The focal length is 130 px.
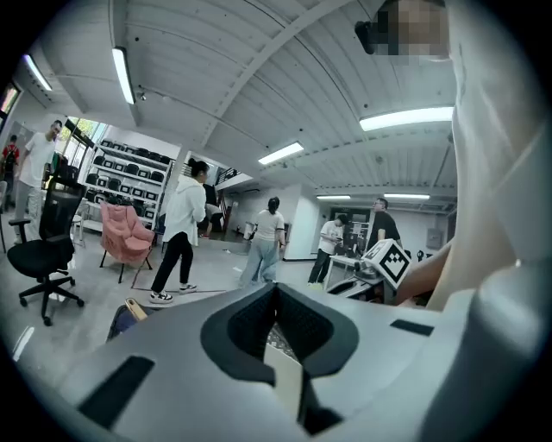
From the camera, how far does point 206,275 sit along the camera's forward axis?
1.973 metres

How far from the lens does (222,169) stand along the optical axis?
216.30 inches

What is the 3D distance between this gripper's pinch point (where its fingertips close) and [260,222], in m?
1.837

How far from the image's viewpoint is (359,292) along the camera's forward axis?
18.8 centimetres

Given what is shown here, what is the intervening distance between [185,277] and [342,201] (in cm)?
564.1

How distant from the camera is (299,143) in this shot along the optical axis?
6.429ft

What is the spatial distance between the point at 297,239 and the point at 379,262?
4.503 m

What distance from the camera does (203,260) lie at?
2.602 metres

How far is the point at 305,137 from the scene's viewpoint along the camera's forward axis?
2.258m

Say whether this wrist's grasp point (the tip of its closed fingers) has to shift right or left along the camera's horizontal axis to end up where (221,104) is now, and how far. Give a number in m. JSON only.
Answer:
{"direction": "left", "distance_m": 0.916}

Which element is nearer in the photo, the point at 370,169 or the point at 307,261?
the point at 370,169

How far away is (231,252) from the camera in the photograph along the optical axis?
3869 millimetres

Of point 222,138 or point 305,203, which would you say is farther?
point 305,203

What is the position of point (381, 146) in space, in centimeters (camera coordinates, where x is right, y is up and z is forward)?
(184.6, 127.8, 170.0)

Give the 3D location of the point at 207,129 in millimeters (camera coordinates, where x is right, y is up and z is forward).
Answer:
(-1518, 2044, 2413)

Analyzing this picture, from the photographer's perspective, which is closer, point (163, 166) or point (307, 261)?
point (163, 166)

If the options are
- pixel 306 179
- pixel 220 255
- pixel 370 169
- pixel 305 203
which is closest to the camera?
pixel 370 169

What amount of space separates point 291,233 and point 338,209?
9.255 ft

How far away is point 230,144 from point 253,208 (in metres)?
3.007

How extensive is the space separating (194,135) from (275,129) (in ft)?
6.994

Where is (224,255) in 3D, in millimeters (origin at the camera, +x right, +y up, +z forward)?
(-1342, -961, 3318)

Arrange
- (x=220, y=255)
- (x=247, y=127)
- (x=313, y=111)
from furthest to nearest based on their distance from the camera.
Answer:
1. (x=220, y=255)
2. (x=247, y=127)
3. (x=313, y=111)

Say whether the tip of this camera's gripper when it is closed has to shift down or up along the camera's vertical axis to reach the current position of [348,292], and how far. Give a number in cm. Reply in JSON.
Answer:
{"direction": "down", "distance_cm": 8.0}

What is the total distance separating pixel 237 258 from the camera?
3.403m

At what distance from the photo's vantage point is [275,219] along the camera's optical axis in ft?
6.274

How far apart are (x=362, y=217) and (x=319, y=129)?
14.719 feet

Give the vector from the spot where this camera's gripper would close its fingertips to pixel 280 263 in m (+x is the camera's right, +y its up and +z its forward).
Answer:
(0.181, -1.306, 3.845)
